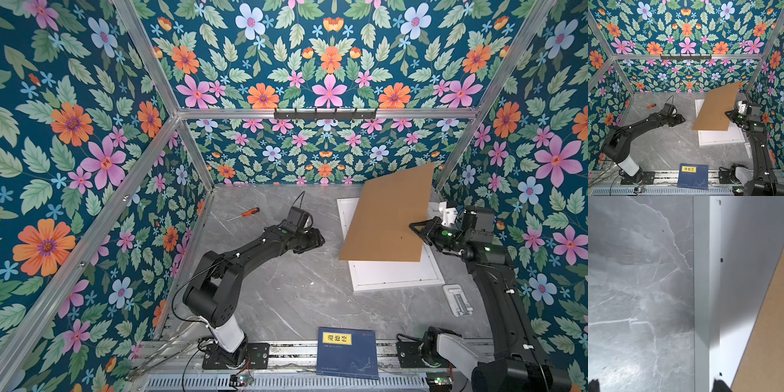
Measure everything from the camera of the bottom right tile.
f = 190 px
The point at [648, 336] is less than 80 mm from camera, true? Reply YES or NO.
NO.
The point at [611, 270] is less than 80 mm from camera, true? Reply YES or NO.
NO.
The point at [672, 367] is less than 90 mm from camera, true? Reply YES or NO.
NO.
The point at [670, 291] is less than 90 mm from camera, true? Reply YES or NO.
NO.
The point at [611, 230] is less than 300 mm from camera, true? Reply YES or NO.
YES.
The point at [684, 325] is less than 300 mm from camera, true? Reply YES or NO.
YES.
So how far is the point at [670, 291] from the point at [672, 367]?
84 mm.
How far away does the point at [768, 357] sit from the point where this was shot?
160 mm.
